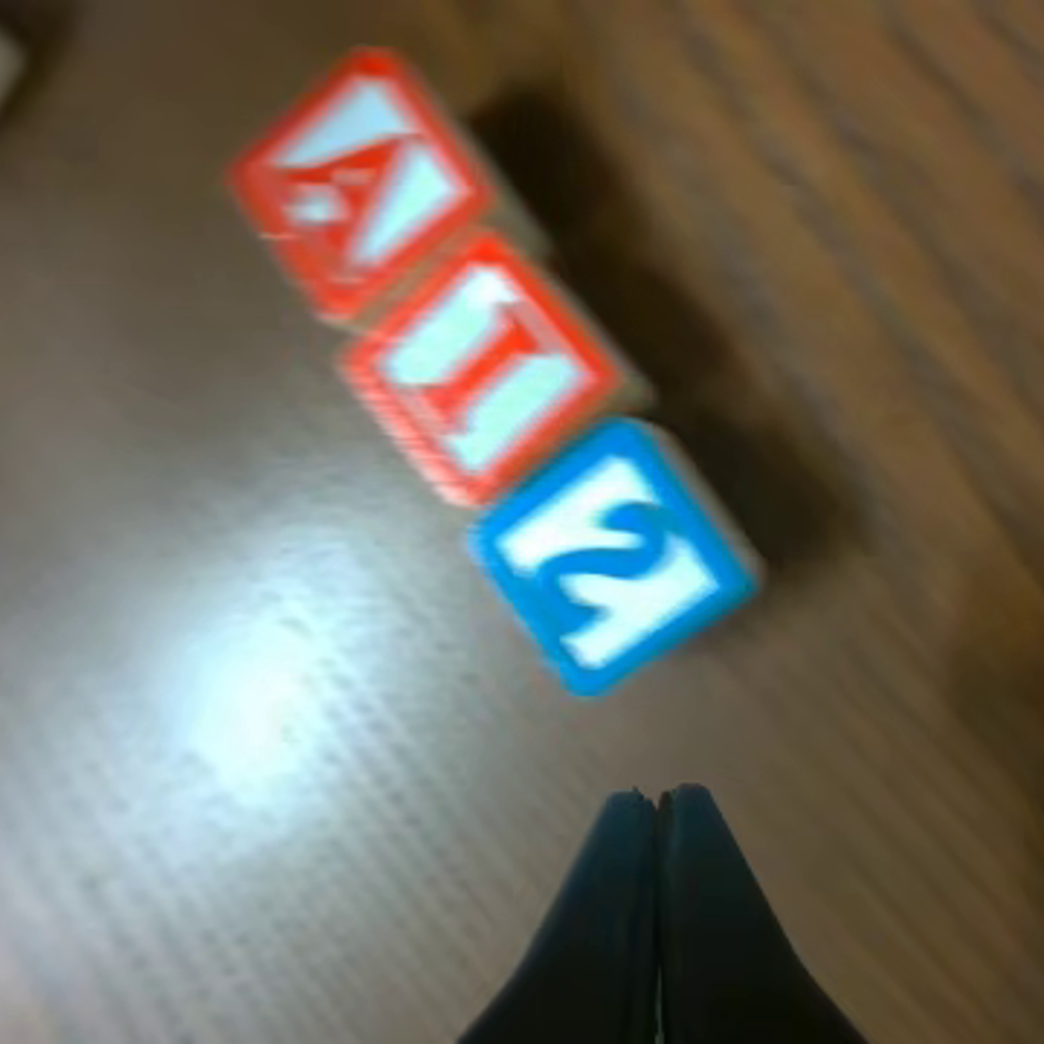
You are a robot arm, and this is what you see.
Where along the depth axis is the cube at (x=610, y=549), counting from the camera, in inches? 5.1
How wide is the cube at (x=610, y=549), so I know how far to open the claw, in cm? 3.1
